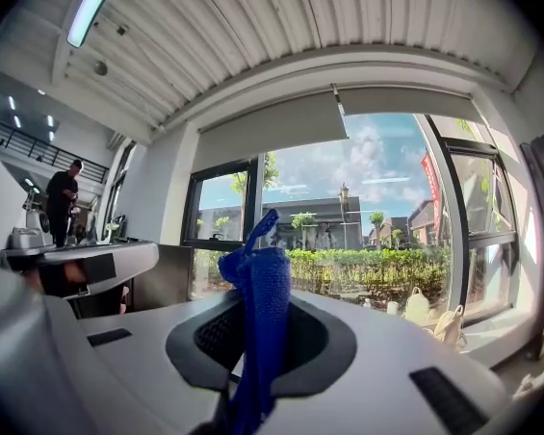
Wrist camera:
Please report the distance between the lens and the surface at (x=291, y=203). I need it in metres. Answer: 1.21 m
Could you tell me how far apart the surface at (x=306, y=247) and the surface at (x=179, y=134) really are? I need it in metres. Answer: 2.06 m
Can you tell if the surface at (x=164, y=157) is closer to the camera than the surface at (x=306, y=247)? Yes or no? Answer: No
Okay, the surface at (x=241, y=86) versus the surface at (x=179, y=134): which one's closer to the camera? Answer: The surface at (x=241, y=86)
